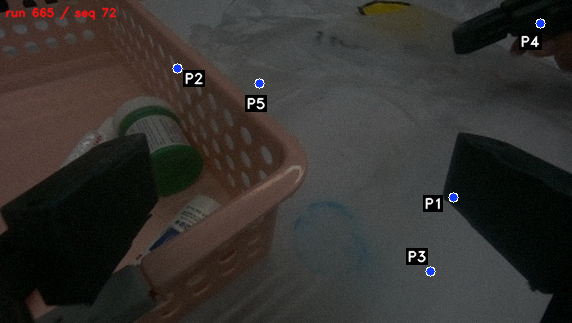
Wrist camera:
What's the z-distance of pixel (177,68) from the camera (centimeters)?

Pixel (177,68) sits about 16.6 centimeters away.

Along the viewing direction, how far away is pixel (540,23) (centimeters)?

Roughly 23.4 centimeters.

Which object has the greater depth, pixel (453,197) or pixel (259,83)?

Pixel (259,83) lies farther out.

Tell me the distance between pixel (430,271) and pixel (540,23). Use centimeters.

roughly 22.4 centimeters

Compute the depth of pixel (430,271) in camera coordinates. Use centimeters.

Somewhere near 16.6 centimeters.

